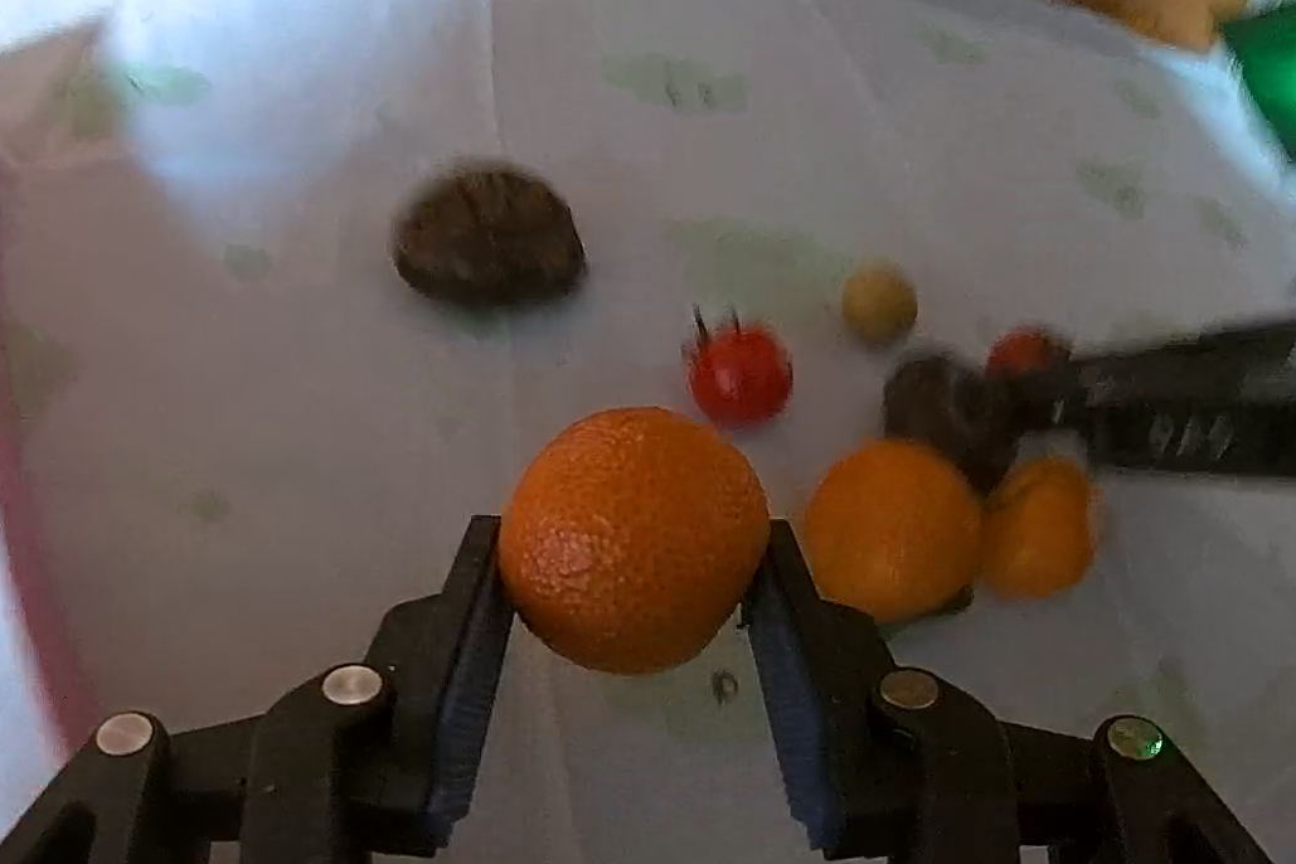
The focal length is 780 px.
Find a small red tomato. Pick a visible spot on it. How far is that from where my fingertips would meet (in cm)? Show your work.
Where the fingertips would meet: at (623, 534), depth ≈ 13.1 cm
Small red tomato: at (741, 368), depth ≈ 18.9 cm
Forward = object depth − fingertip depth = 18.9 − 13.1 = 5.8 cm
Right of the fingertips ≈ 2.9 cm
Down from the fingertips ≈ -2.6 cm
Total distance = √(forward² + right² + down²) = √(5.8² + 2.9² + (-2.6)²) = 7.0 cm
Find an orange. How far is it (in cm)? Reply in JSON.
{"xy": [635, 527], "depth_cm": 9.4}
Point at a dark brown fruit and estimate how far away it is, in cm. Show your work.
Location: (489, 237)
Opposite edges: (393, 244), (575, 229)
Span in pixels = √((575 − 393)² + (244 − 229)²) = 183 px
Real span ≈ 4.8 cm
Distance from the camera = focal length × real span / span in pixels = 780 × 4.8 / 183 = 20.5 cm
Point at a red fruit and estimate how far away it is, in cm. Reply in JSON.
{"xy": [1020, 350], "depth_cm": 21.7}
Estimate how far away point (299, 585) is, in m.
0.15
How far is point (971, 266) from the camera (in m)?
0.27
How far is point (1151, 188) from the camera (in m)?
0.36
